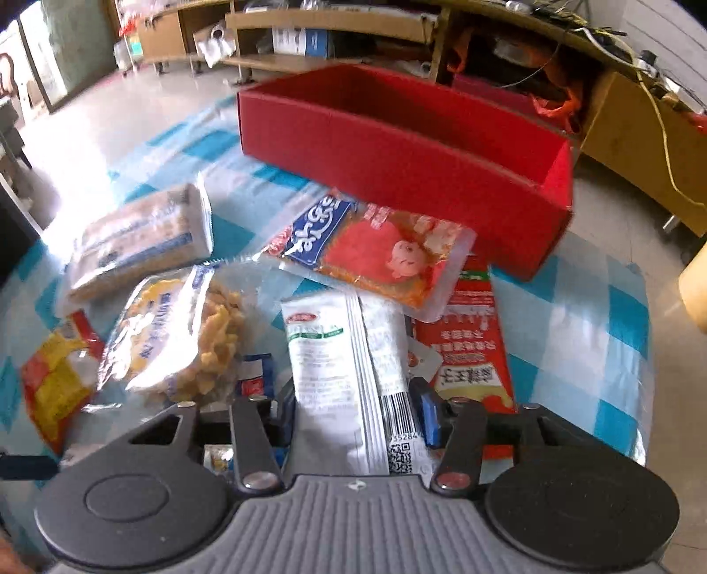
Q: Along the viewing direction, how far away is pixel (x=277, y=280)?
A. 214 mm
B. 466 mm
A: A
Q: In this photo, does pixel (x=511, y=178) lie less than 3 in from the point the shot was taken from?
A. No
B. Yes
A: A
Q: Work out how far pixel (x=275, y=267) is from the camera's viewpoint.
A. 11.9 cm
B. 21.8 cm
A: B
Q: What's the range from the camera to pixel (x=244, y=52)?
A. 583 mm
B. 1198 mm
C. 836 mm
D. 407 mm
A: C
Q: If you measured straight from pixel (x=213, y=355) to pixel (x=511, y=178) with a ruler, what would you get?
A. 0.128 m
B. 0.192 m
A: B
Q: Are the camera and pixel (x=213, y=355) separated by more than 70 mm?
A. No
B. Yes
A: B
